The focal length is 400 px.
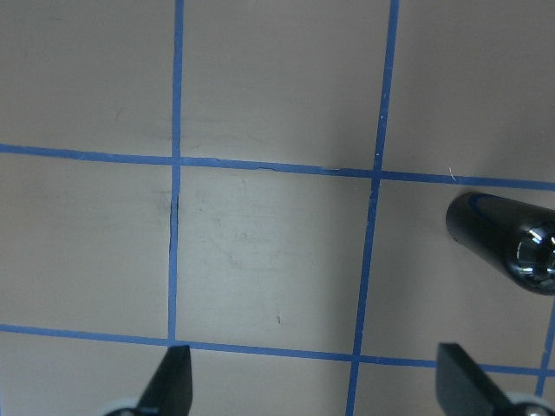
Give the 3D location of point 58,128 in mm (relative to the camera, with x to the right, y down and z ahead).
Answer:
(-268, -95, 482)

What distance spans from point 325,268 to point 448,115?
0.23 metres

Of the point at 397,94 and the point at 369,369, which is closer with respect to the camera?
the point at 397,94

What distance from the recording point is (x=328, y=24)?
450 mm

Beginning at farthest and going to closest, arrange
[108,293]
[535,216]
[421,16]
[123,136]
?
[108,293]
[123,136]
[421,16]
[535,216]

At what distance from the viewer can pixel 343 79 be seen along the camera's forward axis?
460 millimetres

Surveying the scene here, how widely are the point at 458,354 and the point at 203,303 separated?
41.9 cm

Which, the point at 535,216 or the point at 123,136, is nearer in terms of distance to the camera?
the point at 535,216

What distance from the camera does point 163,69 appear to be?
465 mm

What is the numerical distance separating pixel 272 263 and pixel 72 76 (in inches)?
12.85

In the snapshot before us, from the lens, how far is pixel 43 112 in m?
0.48

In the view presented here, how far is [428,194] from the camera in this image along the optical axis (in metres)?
0.48

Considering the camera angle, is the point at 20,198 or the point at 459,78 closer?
the point at 459,78

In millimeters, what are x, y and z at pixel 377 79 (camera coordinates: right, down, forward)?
(110, -146, 459)

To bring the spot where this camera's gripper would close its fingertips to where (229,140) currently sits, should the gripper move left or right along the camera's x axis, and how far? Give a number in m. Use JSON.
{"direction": "left", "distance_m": 0.074}

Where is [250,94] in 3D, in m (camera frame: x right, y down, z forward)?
(-0.036, -0.131, 0.467)

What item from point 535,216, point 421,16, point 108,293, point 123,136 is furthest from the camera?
point 108,293

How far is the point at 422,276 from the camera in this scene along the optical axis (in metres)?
0.50

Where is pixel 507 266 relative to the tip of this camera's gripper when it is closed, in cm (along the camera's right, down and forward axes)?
(18.0, -0.8, 17.9)

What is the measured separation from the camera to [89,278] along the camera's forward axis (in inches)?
20.23

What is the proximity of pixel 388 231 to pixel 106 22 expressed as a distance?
411mm

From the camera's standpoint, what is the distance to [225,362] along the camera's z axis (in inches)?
20.75

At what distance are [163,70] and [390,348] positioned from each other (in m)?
0.44

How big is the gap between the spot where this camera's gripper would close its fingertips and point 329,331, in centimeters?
37.1

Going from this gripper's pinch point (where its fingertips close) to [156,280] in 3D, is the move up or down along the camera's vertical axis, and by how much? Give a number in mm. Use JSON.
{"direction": "down", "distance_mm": 35}

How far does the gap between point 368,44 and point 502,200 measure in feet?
0.73

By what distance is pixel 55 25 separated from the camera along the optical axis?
461 mm
